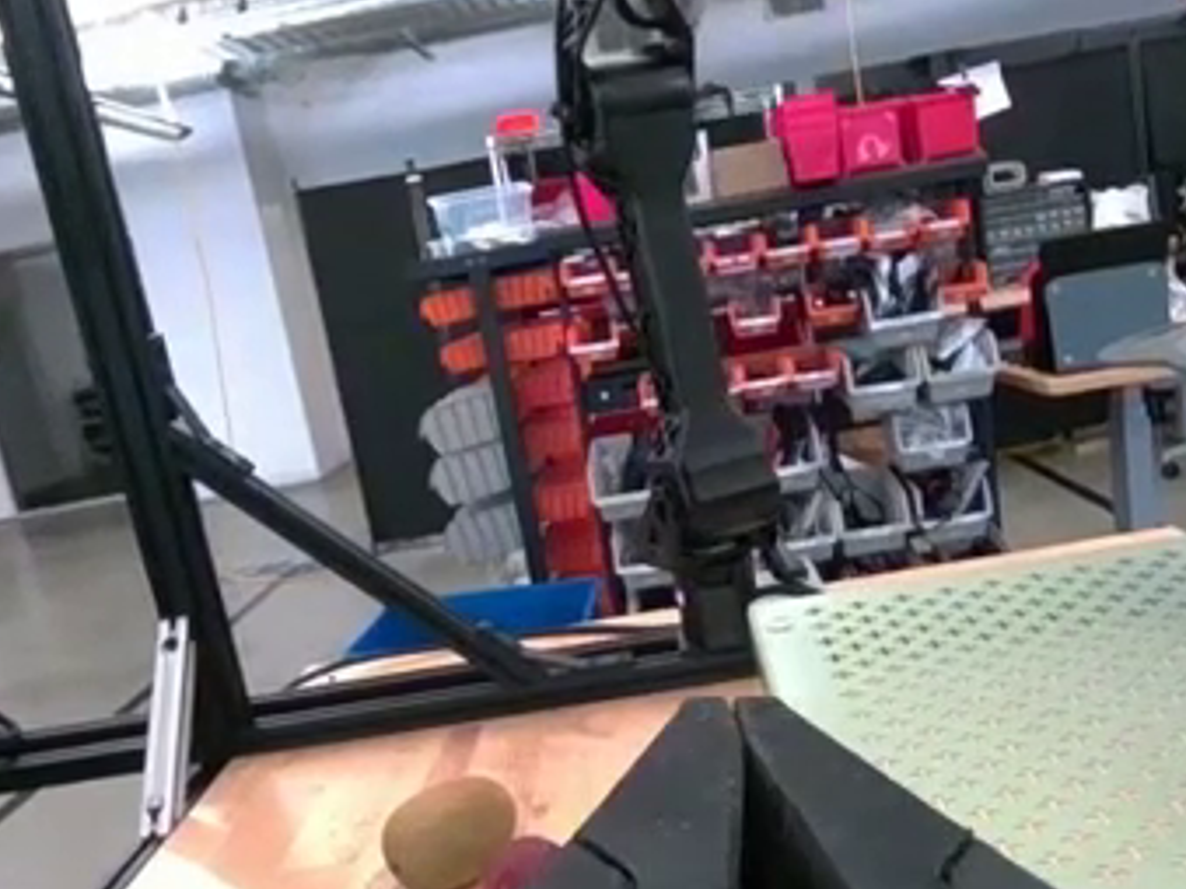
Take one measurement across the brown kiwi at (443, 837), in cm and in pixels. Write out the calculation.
True size: about 6.7 cm
Endpoints: (401, 881), (497, 784)
Apparent size = sqrt((497 - 401)^2 + (881 - 784)^2) = 136 px
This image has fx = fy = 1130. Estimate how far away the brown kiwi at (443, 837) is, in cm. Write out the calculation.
Distance from the camera = focal length * true size / apparent size = 1130 * 6.7 / 136 = 55.7 cm
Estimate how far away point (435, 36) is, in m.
5.067
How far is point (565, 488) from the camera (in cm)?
274.7
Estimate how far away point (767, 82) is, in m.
4.814
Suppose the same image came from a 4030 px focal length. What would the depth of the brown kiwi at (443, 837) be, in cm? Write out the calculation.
Distance from the camera = focal length * true size / apparent size = 4030 * 6.7 / 136 = 198.5 cm
